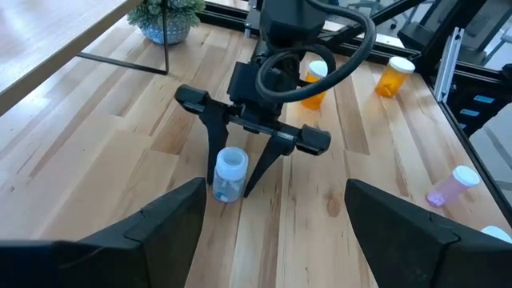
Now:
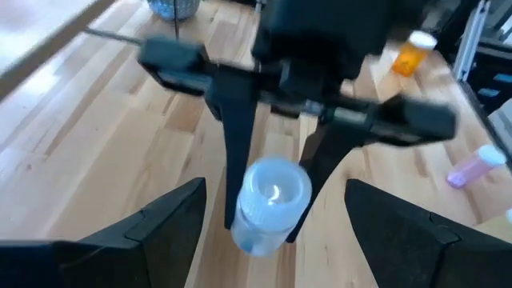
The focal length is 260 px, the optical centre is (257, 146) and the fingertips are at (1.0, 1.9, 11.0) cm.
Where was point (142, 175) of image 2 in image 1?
[128, 193]
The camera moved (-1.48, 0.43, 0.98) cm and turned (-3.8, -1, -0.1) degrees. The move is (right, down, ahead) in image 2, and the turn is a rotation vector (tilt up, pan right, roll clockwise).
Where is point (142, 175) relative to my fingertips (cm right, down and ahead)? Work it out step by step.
Same point in image 1: (128, 193)
Lens distortion: small
With the camera's turn undone = (128, 193) rotated by (3.8, 1, 0.1) degrees = (135, 175)
Shift in x = 135 - 142 = -7 px, too small to triangulate
Estimated depth ≈ 28.0 cm
Right of the camera = (x - centre x) × depth / focal length = (142 - 257) × 28.0 / 260 = -12.4 cm
Down from the camera = (y - centre y) × depth / focal length = (175 - 146) × 28.0 / 260 = 3.1 cm
From the fingertips = (right, down, depth) - fingertips = (-12.4, 3.1, 28.0) - (1.0, 1.9, 11.0) = (-13.4, 1.2, 17.0) cm
Between the fingers? no
